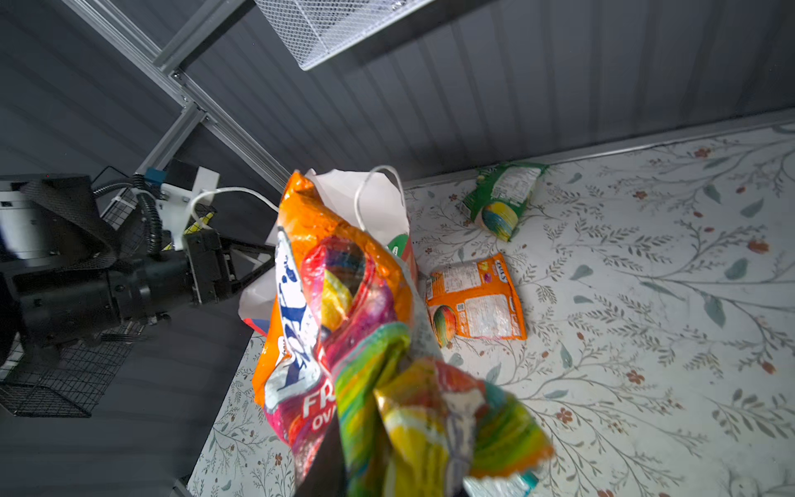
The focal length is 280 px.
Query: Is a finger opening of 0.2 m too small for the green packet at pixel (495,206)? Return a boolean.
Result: false
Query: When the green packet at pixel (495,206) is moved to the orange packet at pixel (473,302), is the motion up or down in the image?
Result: down
